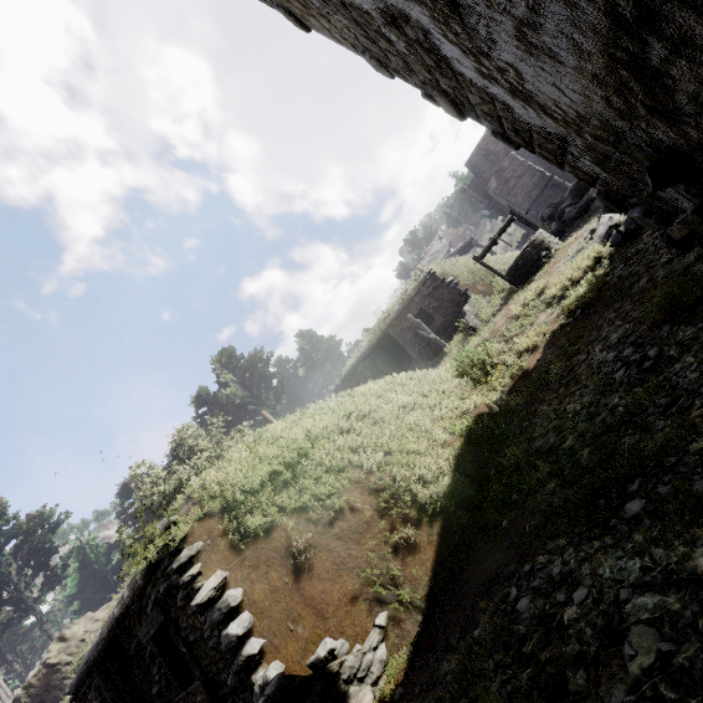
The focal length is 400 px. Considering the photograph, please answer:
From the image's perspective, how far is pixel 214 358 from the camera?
125 feet

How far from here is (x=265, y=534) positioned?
539 cm

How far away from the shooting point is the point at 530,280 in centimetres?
1309

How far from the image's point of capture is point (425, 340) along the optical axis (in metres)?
18.2

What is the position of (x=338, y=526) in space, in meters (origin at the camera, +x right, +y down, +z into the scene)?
(-0.18, 2.42, 5.60)

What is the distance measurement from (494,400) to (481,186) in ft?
131

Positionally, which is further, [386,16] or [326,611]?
[326,611]

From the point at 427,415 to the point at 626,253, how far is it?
16.8 feet

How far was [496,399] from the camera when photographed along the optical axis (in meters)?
7.97

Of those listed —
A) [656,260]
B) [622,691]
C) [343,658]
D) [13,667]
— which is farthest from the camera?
[13,667]

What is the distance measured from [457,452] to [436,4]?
591 cm

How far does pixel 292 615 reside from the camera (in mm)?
4728

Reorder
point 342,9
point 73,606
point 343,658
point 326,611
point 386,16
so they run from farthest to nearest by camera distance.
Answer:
point 73,606 > point 326,611 > point 343,658 > point 342,9 > point 386,16

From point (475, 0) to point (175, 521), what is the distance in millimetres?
5870

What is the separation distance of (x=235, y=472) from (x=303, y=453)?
1.10 m

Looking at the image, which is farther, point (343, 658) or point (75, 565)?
point (75, 565)

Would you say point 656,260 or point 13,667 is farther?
point 13,667

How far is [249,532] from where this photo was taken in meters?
5.36

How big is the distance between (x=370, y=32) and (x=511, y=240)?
53052 mm

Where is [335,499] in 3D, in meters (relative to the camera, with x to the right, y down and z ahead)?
(-0.23, 2.15, 5.83)

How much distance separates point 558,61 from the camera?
7.43 feet

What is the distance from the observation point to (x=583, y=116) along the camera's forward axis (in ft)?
9.48

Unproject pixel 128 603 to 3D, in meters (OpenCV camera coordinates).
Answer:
(-3.44, 3.87, 6.22)
